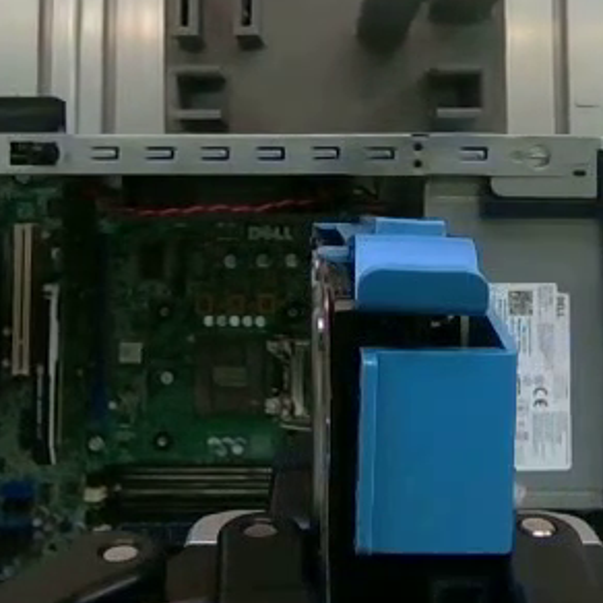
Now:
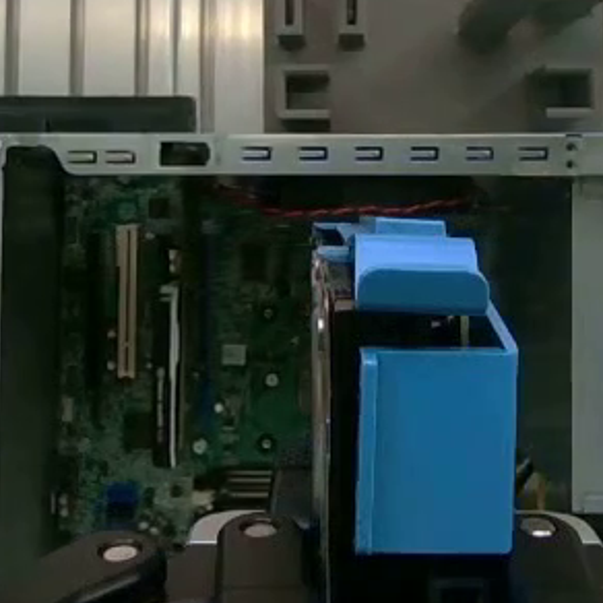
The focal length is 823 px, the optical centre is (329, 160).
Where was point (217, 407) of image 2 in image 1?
[111, 405]
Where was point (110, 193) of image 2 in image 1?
[8, 192]
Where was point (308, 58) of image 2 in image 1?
[205, 59]
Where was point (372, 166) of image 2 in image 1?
[219, 165]
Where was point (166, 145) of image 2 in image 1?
[14, 145]
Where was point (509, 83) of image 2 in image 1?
[407, 83]
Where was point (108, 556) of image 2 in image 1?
on the gripper
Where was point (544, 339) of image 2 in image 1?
hidden
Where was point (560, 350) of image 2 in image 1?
hidden
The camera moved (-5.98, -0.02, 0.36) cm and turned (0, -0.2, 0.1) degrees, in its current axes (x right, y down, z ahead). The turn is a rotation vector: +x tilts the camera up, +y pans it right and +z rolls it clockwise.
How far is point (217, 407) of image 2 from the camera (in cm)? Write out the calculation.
In image 1: (111, 405)
Lens distortion: small
With the camera's turn undone = (111, 405) rotated by (0, 0.2, -0.1) degrees = (114, 405)
Parallax in x = 114 - 217 = -103 px
Pixels from centre = 114 - 329 = -215 px
Depth = (focal length * move right - pixels from centre * move ahead) / parallax = (823 * (-5.98) - (-215) * 0.36) / (-103) = (-4921.54 - (-77.4)) / (-103) = -4844.14 / (-103) = 47.0 cm
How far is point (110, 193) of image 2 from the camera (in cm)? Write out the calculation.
In image 1: (8, 192)
Lens distortion: small
With the camera's turn undone = (8, 192) rotated by (0, 0.2, -0.1) degrees = (11, 193)
Parallax in x = 11 - 110 = -99 px
Pixels from centre = 11 - 329 = -318 px
Depth = (focal length * move right - pixels from centre * move ahead) / parallax = (823 * (-5.98) - (-318) * 0.36) / (-99) = (-4921.54 - (-114.48)) / (-99) = -4807.06 / (-99) = 48.6 cm
